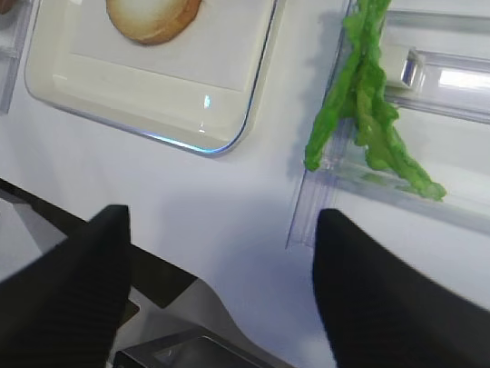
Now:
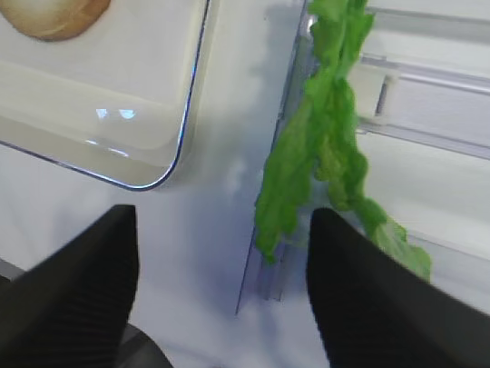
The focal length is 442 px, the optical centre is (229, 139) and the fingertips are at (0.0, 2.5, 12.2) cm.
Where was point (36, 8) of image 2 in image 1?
[140, 18]
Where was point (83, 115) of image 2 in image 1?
[169, 102]
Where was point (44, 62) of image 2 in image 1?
[141, 61]
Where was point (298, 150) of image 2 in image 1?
[340, 96]
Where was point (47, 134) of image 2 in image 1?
[138, 116]
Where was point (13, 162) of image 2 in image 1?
[104, 136]
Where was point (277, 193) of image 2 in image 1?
[323, 128]
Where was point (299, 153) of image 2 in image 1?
[341, 98]
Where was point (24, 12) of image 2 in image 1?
[131, 21]
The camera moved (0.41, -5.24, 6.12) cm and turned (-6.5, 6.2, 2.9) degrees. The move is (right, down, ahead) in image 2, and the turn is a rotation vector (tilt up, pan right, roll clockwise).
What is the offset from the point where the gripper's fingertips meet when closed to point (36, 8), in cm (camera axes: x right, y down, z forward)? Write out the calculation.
Match in image 1: (140, 18)
Lens distortion: small
Without the rotation = (140, 18) rotated by (6.5, -6.2, -2.9) degrees = (76, -36)
Shift in y = -36 - 8 = -44 px
Pixels from centre = -36 - 139 = -175 px
Depth = (focal length × move down - pixels from centre × move ahead) / shift = (442 × (-5.24) - (-175) × 6.12) / (-44) = (-2316.08 - (-1071)) / (-44) = -1245.08 / (-44) = 28.3 cm
Right of the camera ≈ -12.3 cm
Down from the camera ≈ -8.3 cm
Offset = (right, down, depth) - fingertips = (-12.3, -8.3, 28.3) - (0.0, 2.5, 12.2) = (-12.3, -10.8, 16.1) cm
Is that point where the fingertips would close? no
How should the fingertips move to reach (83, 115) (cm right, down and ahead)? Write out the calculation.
Match in image 1: (169, 102)
Lens distortion: small
Without the rotation = (169, 102) rotated by (6.5, -6.2, -2.9) degrees = (115, 54)
Shift in y = 54 - 115 = -61 px
Pixels from centre = 54 - 139 = -85 px
Depth = (focal length × move down - pixels from centre × move ahead) / shift = (442 × (-5.24) - (-85) × 6.12) / (-61) = (-2316.08 - (-520.2)) / (-61) = -1795.88 / (-61) = 29.4 cm
Right of the camera = (x - centre x) × depth / focal length = (83 - 229) × 29.4 / 442 = -9.7 cm
Down from the camera = (y - centre y) × depth / focal length = (115 - 139) × 29.4 / 442 = -1.6 cm
Offset = (right, down, depth) - fingertips = (-9.7, -1.6, 29.4) - (0.0, 2.5, 12.2) = (-9.7, -4.1, 17.2) cm
Is that point where the fingertips would close? no
